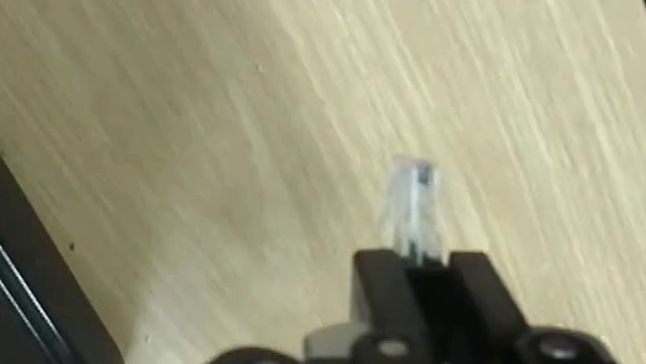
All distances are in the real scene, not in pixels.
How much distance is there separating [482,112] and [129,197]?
13.1 cm

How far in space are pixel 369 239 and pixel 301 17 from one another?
0.301ft

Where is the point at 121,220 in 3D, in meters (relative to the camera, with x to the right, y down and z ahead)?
(-0.075, 0.015, 0.328)

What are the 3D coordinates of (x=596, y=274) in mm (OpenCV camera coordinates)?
(109, 37, 364)

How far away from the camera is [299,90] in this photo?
312 millimetres

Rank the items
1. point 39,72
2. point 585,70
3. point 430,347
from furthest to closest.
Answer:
point 585,70 → point 39,72 → point 430,347

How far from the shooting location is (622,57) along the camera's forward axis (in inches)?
12.63

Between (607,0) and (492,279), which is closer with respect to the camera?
(492,279)

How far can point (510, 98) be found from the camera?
323 millimetres

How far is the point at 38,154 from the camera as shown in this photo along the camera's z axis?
0.312 m

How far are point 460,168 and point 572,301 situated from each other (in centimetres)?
8.1

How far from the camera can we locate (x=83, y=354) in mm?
315

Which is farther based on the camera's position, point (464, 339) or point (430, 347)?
point (464, 339)

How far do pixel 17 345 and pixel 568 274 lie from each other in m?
0.214

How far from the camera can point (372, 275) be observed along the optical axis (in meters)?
0.159

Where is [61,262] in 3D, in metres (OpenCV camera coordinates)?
(-0.098, 0.030, 0.327)

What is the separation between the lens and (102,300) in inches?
13.54

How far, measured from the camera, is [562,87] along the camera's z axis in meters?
0.323

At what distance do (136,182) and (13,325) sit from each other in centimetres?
7.2

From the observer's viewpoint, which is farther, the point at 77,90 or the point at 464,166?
the point at 464,166

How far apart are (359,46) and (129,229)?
0.108 m

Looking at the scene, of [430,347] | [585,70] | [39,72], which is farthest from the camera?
[585,70]

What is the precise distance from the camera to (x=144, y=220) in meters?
0.329
